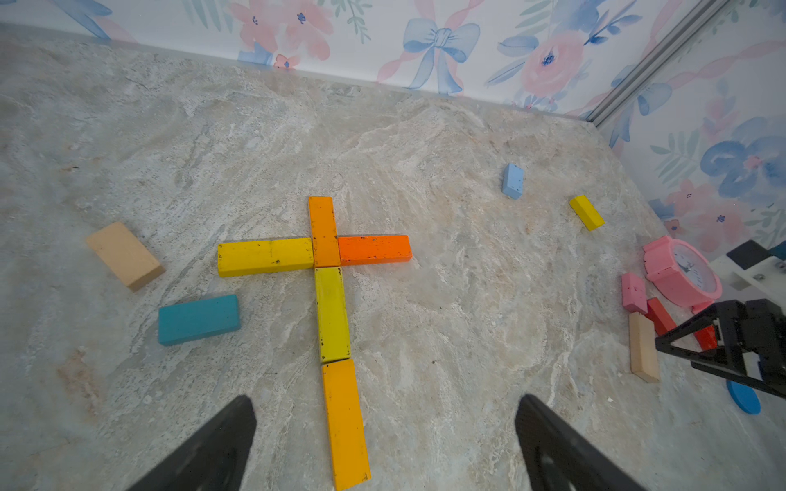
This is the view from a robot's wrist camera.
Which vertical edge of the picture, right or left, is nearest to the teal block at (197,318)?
left

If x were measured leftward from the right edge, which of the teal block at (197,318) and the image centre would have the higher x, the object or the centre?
the object

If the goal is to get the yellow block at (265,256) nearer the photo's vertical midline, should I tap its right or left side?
left

